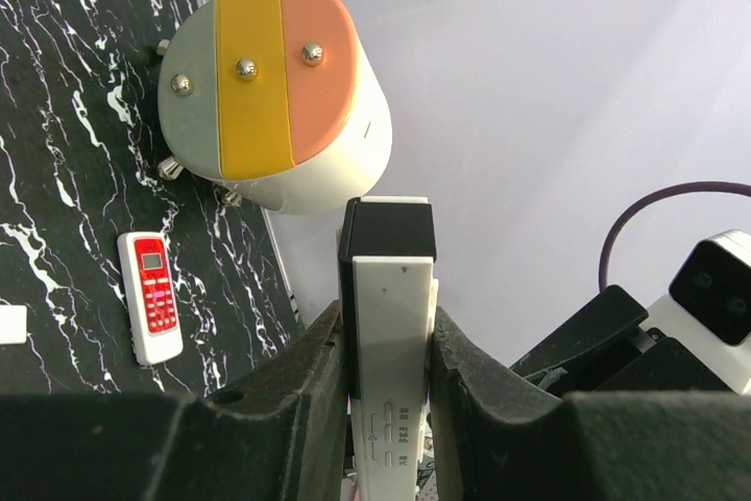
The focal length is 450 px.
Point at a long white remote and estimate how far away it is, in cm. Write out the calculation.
Location: (150, 297)
Edges: (140, 231), (161, 361)
Apparent size = sqrt((161 - 140)**2 + (361 - 231)**2) = 132 px
True size ~ 13.4 cm
Distance from the camera = focal length * true size / apparent size = 450 * 13.4 / 132 = 45.7 cm
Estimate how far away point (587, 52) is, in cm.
65.4
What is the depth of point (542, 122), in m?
0.699
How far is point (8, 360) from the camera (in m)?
0.328
